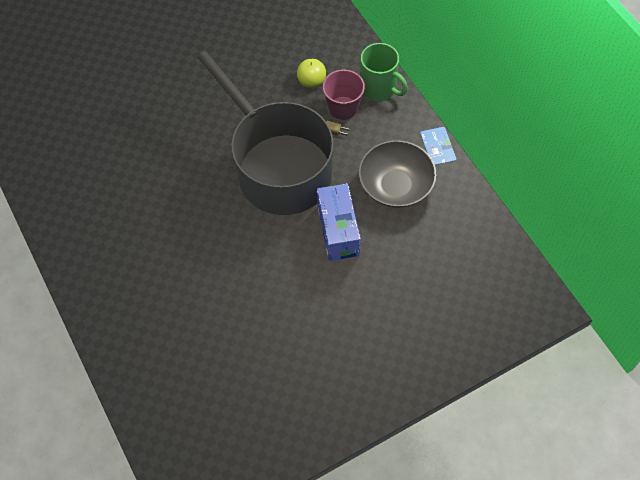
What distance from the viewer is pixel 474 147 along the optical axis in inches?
106.71

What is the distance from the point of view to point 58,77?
6.757 feet

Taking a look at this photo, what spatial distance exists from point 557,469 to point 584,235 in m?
0.598

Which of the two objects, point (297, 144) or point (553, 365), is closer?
point (297, 144)

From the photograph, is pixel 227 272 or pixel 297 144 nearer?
pixel 227 272

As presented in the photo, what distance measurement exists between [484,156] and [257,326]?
45.23 inches

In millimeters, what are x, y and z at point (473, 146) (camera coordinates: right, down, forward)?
(447, -272, 2713)

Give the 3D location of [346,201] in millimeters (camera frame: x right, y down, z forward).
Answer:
(52, -75, 1818)

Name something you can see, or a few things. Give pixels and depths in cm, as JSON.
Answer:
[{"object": "bowl", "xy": [397, 173], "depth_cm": 192.7}, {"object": "mug", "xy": [381, 81], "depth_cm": 195.7}]

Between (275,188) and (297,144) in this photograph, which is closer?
(275,188)

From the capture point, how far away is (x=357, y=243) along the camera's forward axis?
5.879ft

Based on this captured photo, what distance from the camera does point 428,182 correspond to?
1.893 meters

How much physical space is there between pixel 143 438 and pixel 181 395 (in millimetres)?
102

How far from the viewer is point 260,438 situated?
5.502 feet

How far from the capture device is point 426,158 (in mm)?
1904

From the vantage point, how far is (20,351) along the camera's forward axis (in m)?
2.539

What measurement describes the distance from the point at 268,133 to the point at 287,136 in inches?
1.70

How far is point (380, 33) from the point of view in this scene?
2.964 metres
